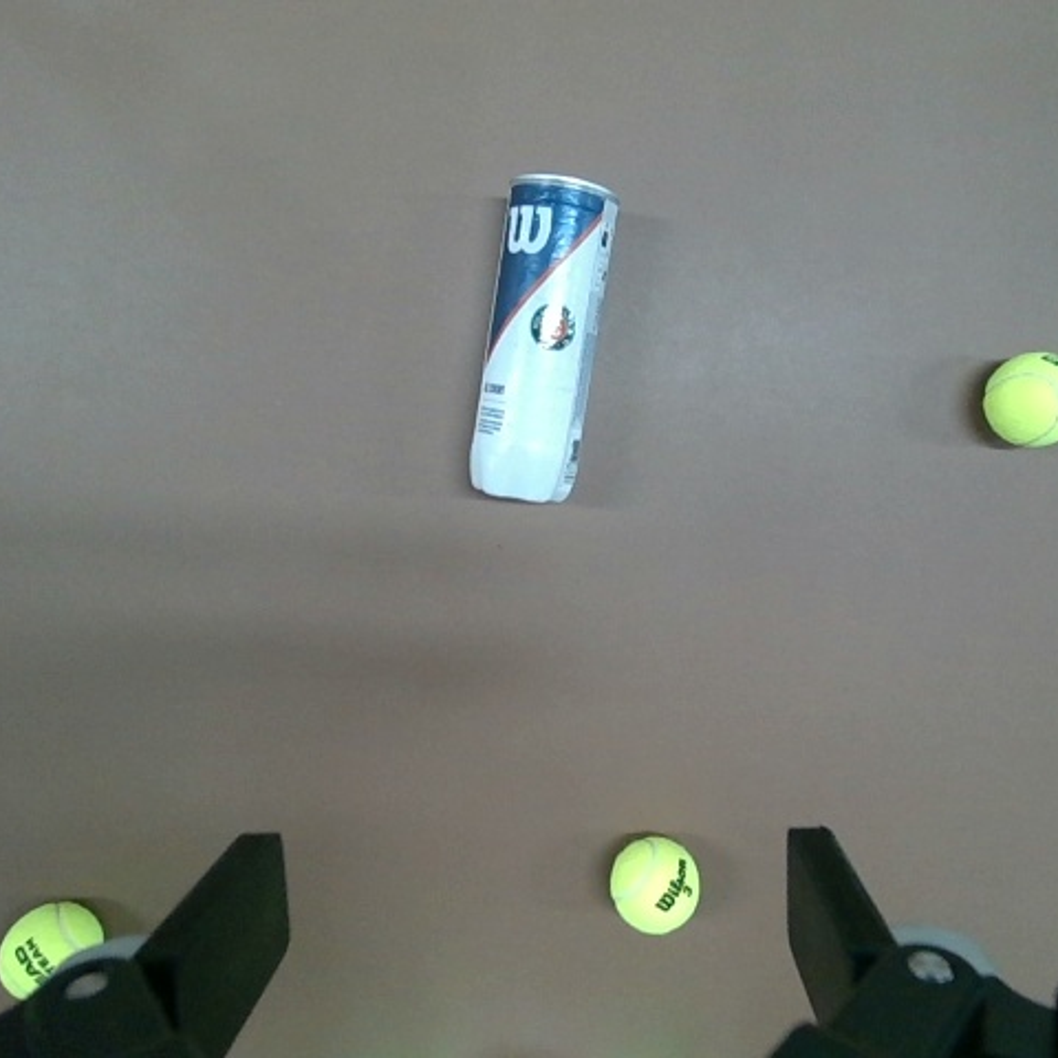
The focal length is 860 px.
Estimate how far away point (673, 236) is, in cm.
61.3
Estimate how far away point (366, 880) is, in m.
0.675
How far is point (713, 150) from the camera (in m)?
0.604
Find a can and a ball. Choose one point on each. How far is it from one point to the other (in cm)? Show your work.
Can: at (556, 243), depth ≈ 54.6 cm
Ball: at (1037, 391), depth ≈ 57.8 cm
Offset in the image plane ≈ 33.8 cm
Depth offset = 57.8 - 54.6 = 3.2 cm
Straight-line distance = √(offset in the image plane² + depth offset²) = √(33.8² + 3.2²) = 34.0 cm
